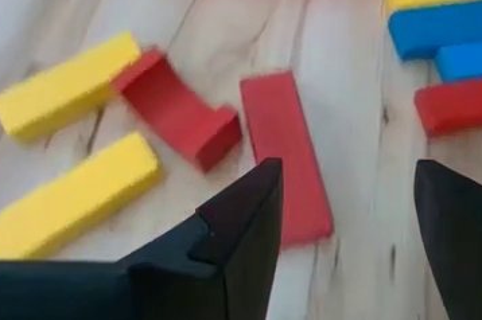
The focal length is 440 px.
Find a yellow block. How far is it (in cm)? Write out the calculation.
Location: (74, 202)
Endpoints: (58, 179), (88, 227)
Size in pixels = √((88 - 58)² + (227 - 179)²) = 57 px
Physical size ≈ 2.6 cm
Depth = focal length × physical size / size in pixels = 440 × 2.6 / 57 = 20.1 cm
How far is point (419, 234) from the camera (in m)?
0.214
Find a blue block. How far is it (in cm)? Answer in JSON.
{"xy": [432, 27], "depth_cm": 25.9}
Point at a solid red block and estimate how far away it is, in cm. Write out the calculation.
Location: (199, 129)
Endpoints: (127, 67), (230, 150)
Size in pixels = √((230 - 127)² + (150 - 67)²) = 132 px
Physical size ≈ 6.5 cm
Depth = focal length × physical size / size in pixels = 440 × 6.5 / 132 = 21.7 cm
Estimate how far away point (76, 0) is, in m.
0.271
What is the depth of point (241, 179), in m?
0.089
